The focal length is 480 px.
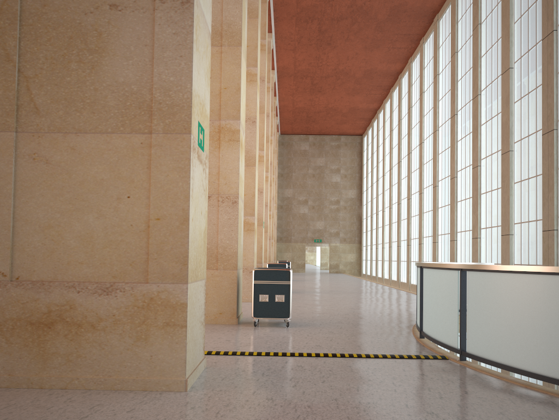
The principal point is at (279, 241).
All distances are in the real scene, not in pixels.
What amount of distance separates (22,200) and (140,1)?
3.23 meters

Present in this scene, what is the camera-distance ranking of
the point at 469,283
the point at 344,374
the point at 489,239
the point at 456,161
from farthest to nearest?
the point at 456,161 → the point at 489,239 → the point at 469,283 → the point at 344,374

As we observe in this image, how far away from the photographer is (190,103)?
264 inches

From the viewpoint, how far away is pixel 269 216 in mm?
39690

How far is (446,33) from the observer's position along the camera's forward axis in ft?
95.2

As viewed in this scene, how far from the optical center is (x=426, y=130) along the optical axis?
3285 centimetres

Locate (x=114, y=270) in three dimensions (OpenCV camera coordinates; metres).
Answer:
(-2.27, 0.40, 6.67)

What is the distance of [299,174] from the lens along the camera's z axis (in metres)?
60.8

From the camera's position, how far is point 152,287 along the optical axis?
6623mm

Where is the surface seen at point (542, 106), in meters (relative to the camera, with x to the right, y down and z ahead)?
(9.60, -4.91, 17.64)

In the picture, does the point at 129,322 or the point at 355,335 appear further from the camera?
the point at 355,335

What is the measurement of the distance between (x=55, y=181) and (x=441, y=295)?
23.8 feet

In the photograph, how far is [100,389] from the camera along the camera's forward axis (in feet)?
21.5

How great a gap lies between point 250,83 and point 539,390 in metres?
16.5

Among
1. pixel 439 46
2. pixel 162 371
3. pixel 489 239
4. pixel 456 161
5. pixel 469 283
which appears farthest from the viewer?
pixel 439 46

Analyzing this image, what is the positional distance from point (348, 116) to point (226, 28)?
1612 inches

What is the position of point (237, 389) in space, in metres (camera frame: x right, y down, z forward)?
(-0.59, 2.04, 6.69)

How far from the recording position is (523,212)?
19251 millimetres

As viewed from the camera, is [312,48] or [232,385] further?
[312,48]

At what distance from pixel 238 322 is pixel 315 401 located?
293 inches

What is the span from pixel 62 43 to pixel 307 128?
5272 centimetres

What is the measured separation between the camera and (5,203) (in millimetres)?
6693

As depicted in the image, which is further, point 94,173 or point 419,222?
point 419,222
